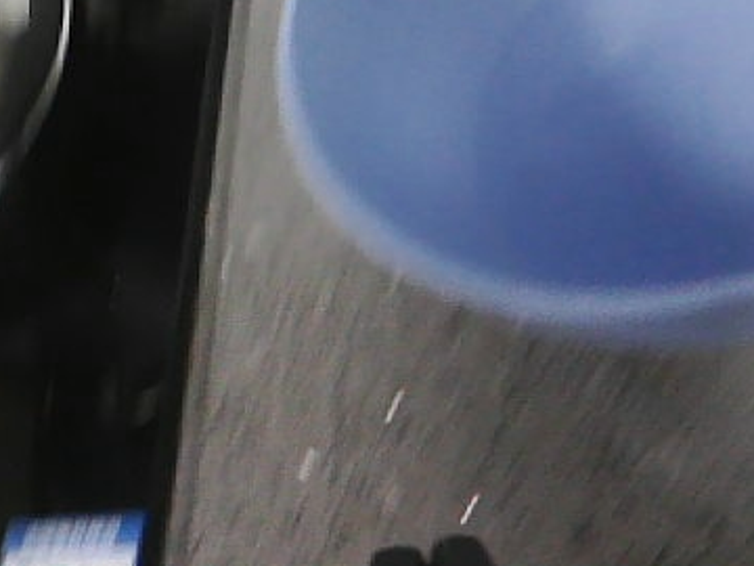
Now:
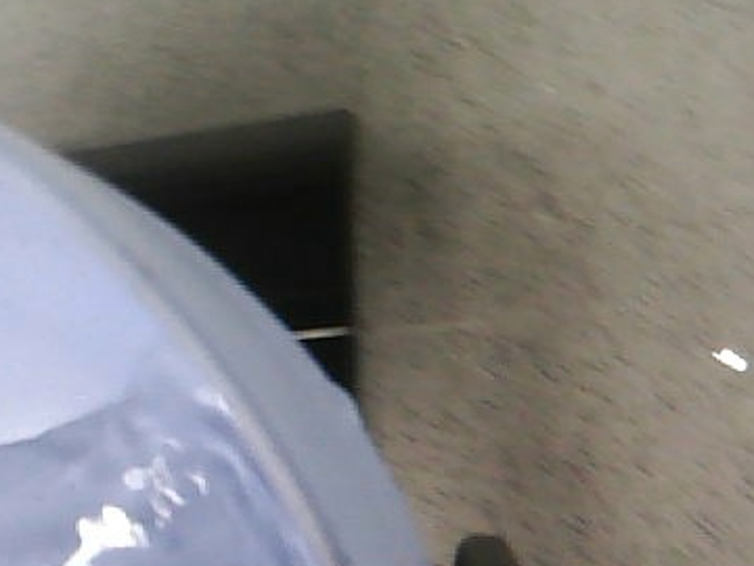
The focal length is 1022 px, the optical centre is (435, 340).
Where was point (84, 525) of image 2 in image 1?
out of view
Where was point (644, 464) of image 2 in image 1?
out of view
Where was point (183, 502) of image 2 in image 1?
out of view
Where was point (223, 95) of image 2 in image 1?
out of view
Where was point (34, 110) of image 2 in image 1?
out of view
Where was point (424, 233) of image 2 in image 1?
out of view
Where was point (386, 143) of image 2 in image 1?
out of view
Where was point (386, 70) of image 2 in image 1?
out of view
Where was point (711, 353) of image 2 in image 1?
out of view
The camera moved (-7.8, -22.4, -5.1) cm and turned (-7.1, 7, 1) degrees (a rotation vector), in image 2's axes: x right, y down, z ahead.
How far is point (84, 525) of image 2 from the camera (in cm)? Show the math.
In image 1: out of view, so can't triangulate
Depth ≈ 14.9 cm
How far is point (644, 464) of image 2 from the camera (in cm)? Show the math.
In image 1: out of view, so can't triangulate
Depth ≈ 33.3 cm
